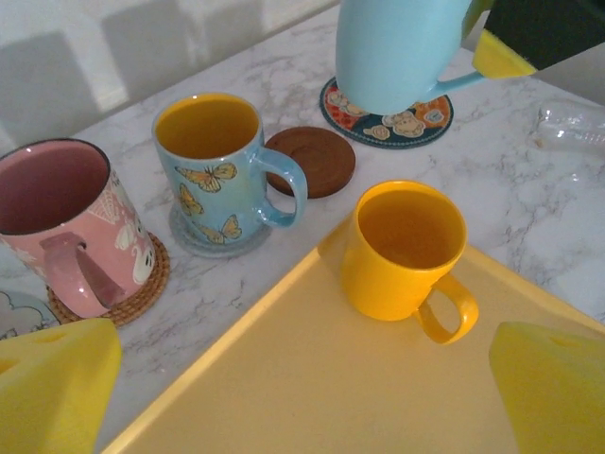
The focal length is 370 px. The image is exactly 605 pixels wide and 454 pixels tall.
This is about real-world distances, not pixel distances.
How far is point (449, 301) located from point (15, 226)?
35.2cm

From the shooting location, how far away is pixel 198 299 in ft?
1.091

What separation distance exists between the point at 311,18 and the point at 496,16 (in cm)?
58.2

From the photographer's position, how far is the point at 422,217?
299 millimetres

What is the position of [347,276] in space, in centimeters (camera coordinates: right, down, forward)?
(3.8, 4.2, 30.4)

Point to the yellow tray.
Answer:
(283, 398)

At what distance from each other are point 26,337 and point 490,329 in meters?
0.332

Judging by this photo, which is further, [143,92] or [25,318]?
[143,92]

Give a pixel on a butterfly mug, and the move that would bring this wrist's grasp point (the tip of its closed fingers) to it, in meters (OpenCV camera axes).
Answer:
(213, 165), offset (-0.065, -0.073, 0.174)

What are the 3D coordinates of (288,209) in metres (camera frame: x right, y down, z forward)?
(-0.013, -0.017, 0.396)

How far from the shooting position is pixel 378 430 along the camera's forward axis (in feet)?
0.886

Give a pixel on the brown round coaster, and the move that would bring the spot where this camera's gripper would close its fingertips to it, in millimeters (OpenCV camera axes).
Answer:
(312,161), offset (12, -104, 335)

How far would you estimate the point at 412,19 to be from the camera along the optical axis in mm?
192

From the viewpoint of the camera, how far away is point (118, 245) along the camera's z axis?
0.900ft

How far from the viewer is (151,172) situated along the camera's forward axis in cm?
42.4

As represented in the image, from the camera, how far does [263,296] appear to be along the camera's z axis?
31.9 cm

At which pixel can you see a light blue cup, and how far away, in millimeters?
(402,52), 209 millimeters

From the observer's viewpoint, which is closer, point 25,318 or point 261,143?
point 261,143

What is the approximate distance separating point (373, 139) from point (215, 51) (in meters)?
0.293

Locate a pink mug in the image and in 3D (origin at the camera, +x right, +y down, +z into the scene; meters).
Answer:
(66, 222), at (-0.146, -0.002, 0.228)

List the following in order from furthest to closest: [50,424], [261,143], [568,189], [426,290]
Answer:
[568,189]
[261,143]
[426,290]
[50,424]

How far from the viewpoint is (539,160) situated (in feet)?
1.474

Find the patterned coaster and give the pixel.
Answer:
[393, 118]
